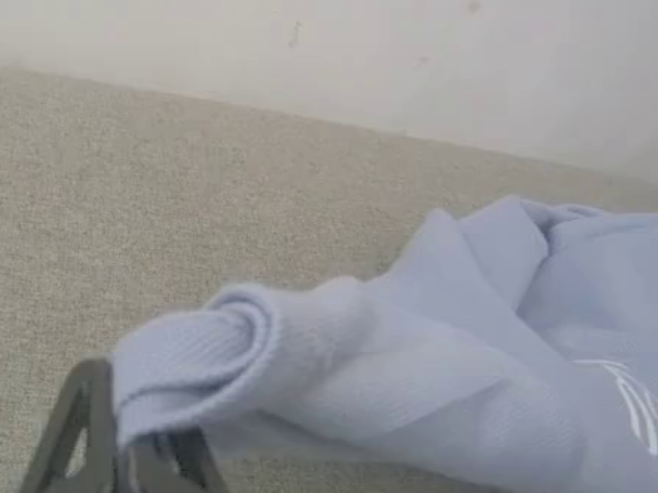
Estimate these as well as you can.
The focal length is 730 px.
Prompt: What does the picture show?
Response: A gripper at the lower left is at the rolled end of a pale blue piece of fabric, above a speckled grey-beige surface.

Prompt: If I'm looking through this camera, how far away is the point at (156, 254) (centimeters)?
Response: Approx. 28.5 centimeters.

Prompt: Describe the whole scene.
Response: A crumpled light blue cloth with a white mark on its right side stretches from the lower left to the right edge. Dark gripper fingers are at its rolled end, in the lower left corner. Behind it are a speckled grey-beige surface and a plain whitish area with a few faint marks along the top.

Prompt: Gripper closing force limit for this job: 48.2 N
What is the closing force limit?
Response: 48.2 N

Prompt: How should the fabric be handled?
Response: Grip it firmly by a thick fold and move it slowly so it doesn't slip or snag.

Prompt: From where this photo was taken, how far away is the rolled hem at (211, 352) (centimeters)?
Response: Approx. 9.8 centimeters.

